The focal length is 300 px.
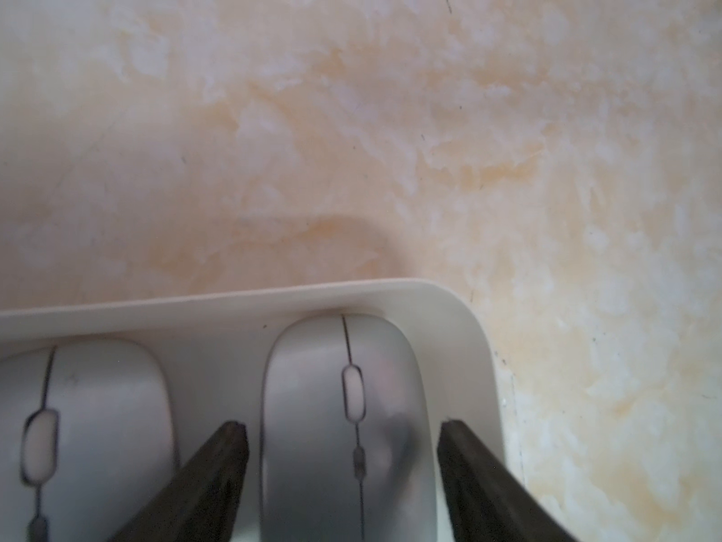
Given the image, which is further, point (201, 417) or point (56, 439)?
point (201, 417)

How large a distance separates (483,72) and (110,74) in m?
0.173

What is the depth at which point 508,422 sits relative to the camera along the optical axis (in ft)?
0.477

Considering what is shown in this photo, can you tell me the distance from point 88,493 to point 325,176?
12.0cm

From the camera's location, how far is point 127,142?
10.4 cm

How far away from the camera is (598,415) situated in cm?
16.5

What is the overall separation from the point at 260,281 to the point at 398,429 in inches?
2.68

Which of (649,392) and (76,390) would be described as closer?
(76,390)

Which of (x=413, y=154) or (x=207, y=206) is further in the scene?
(x=413, y=154)

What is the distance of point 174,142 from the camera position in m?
0.110

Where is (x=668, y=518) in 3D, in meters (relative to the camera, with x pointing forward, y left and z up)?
(0.171, -0.158, -0.120)

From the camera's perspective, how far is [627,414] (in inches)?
6.76

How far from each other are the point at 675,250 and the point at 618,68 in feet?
0.378

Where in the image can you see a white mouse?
[309, 399]

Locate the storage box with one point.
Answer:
(183, 305)

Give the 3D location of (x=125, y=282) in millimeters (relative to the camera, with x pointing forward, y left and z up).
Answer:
(99, 82, -4)

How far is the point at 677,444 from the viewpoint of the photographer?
0.593ft

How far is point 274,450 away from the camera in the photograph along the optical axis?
8.3cm

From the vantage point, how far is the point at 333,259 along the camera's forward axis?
126 millimetres
